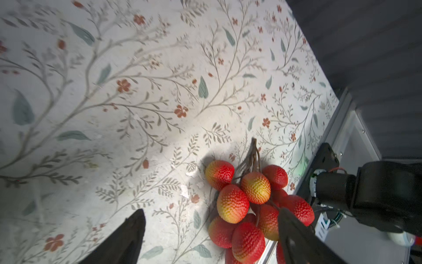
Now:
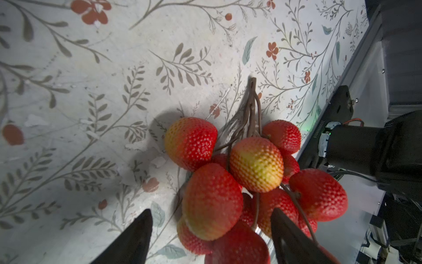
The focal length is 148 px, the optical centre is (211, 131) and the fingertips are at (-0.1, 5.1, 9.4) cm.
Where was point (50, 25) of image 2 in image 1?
[166, 119]
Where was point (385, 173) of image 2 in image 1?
[355, 208]
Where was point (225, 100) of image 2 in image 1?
[238, 151]
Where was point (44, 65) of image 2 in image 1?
[161, 134]
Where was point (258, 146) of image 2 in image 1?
[255, 176]
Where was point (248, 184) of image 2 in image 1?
[251, 197]
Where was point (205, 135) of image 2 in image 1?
[228, 169]
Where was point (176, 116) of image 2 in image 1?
[211, 159]
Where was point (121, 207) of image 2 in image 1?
[179, 210]
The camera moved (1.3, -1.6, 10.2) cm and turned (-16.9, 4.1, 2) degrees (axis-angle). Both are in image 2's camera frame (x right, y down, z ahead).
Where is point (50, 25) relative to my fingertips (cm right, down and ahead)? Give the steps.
Match in image 1: (166, 119)
Lens distortion: small
Corrected for the turn = (166, 119) rotated by (16.9, -4.1, -2) degrees = (149, 74)
Parallax in x = 149 − 50 = 99 px
Pixels from centre = 149 − 211 = -62 px
Depth = (focal length × move right − pixels from centre × move ahead) / parallax = (148 × 1.3 − (-62) × 10.2) / 99 = (192.4 − (-632.4)) / 99 = 824.8 / 99 = 8.3 cm
Right of the camera ≈ -9.0 cm
Down from the camera ≈ -5.6 cm
From the fingertips = (right, down, depth) − fingertips = (-9.0, -5.6, 8.3) − (-0.1, 5.1, 9.4) = (-8.9, -10.7, -1.1) cm
Would closing now pinch that exact spot? no
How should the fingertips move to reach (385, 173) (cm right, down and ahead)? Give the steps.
Match in image 1: (355, 208)
Lens distortion: small
Corrected for the turn = (355, 208) rotated by (16.9, -4.1, -2) degrees = (326, 152)
Parallax in x = 326 − 385 = -59 px
Pixels from centre = 326 − 211 = 115 px
Depth = (focal length × move right − pixels from centre × move ahead) / parallax = (148 × 1.3 − 115 × 10.2) / (-59) = (192.4 − 1173) / (-59) = -980.6 / (-59) = 16.6 cm
Right of the camera ≈ 19.6 cm
Down from the camera ≈ 4.3 cm
From the fingertips = (right, down, depth) − fingertips = (19.6, 4.3, 16.6) − (-0.1, 5.1, 9.4) = (19.7, -0.8, 7.2) cm
Would closing now pinch that exact spot? no
